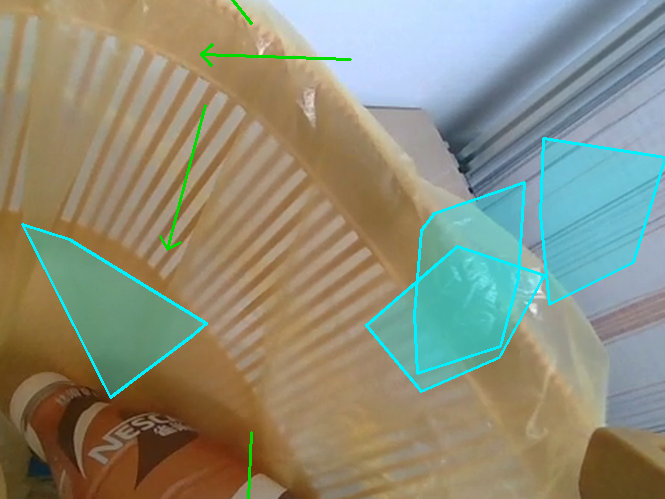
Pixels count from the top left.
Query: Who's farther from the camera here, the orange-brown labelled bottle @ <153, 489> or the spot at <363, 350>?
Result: Farther: the orange-brown labelled bottle @ <153, 489>
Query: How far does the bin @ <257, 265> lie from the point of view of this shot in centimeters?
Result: Roughly 17.9 cm.
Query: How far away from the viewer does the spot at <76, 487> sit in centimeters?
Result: Maybe 20.8 cm.
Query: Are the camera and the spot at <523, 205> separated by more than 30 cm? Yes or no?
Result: yes
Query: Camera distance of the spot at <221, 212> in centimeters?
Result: The depth is 17.8 cm.
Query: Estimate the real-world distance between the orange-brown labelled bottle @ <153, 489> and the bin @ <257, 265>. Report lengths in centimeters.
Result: Looks like 8.5 cm.
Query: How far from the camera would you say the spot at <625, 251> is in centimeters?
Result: It's about 66.2 cm away.
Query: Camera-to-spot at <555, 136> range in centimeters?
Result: It's 70.6 cm away.
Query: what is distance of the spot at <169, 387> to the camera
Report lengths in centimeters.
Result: It's roughly 23.4 cm from the lens.
